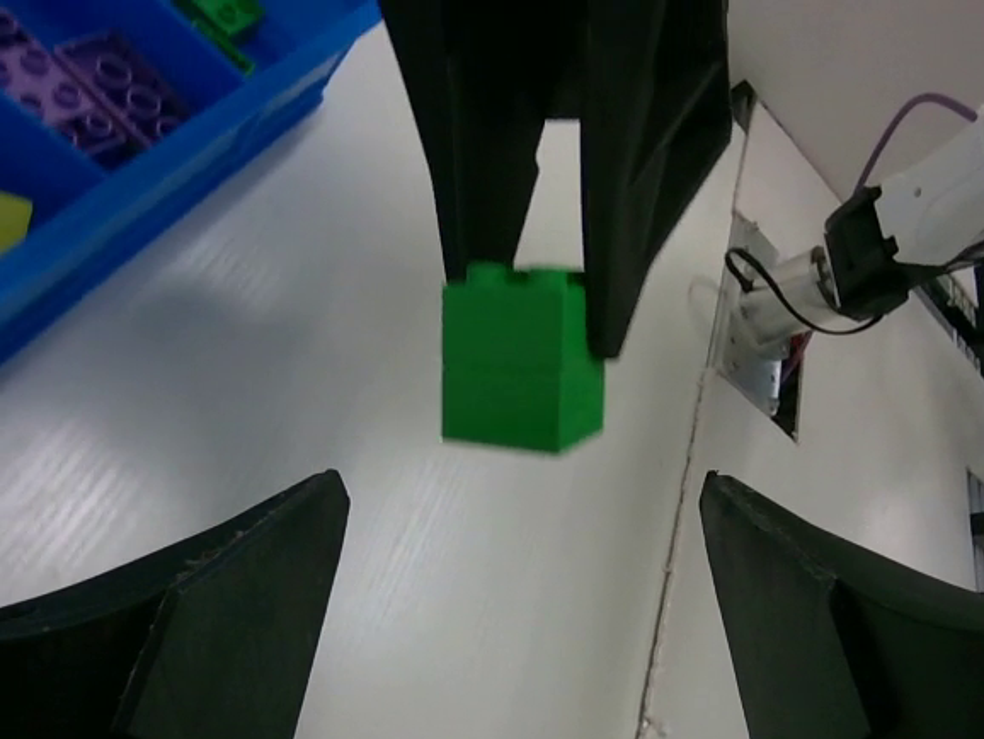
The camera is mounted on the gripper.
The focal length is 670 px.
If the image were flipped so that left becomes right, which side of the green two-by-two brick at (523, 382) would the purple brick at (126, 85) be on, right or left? right
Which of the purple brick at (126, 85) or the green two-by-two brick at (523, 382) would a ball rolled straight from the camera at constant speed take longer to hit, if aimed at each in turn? the purple brick
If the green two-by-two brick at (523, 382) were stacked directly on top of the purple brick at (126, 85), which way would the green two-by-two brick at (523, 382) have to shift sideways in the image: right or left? left
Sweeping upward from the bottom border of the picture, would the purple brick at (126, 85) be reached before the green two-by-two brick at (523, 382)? no
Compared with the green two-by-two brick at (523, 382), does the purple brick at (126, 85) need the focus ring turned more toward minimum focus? no
